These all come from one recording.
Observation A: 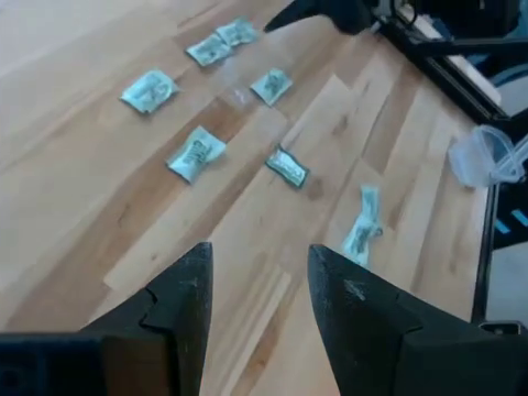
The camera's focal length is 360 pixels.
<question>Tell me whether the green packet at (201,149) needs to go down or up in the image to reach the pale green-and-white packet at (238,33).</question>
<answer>up</answer>
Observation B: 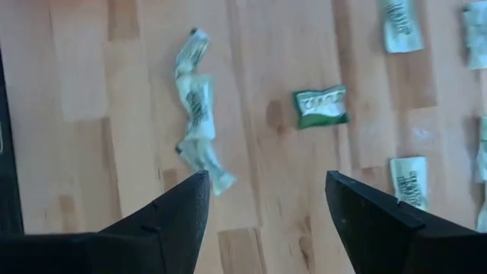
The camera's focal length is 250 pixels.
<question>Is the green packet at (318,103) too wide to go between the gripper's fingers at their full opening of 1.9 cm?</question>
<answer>yes</answer>
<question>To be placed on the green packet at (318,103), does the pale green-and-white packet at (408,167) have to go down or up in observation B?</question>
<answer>up</answer>
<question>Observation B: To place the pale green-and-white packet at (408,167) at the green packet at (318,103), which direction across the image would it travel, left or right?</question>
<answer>left</answer>
